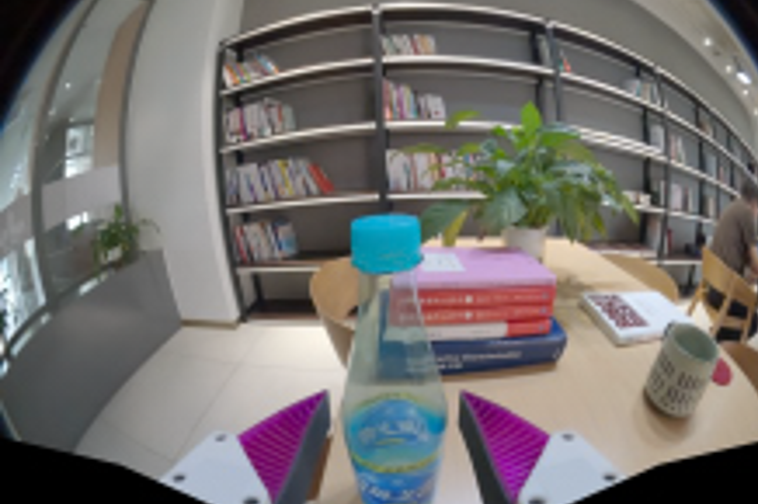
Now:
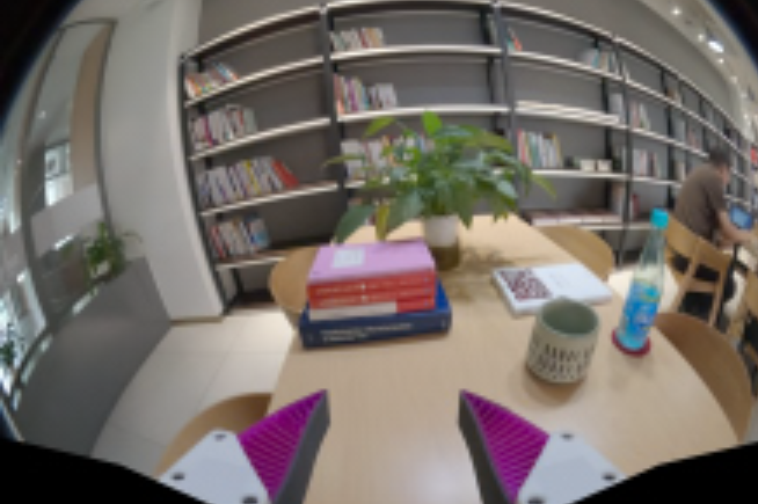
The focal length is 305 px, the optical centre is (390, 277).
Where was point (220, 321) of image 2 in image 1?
[235, 328]
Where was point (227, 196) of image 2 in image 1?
[257, 195]
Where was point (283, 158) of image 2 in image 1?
[320, 161]
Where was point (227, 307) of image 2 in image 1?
[244, 314]
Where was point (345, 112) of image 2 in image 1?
[393, 119]
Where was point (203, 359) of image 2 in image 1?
[212, 366]
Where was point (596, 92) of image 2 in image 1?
[637, 122]
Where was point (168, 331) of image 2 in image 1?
[177, 331]
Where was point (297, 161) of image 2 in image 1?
[335, 167]
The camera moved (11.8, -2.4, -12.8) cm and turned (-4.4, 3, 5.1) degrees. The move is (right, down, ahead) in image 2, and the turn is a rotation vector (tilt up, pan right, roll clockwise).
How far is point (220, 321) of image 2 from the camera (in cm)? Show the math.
Same point in image 1: (235, 328)
Lens distortion: too large to triangulate
Depth by eye ≈ 206.0 cm
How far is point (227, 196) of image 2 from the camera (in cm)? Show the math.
Same point in image 1: (257, 195)
Lens distortion: too large to triangulate
Depth by eye ≈ 185.7 cm
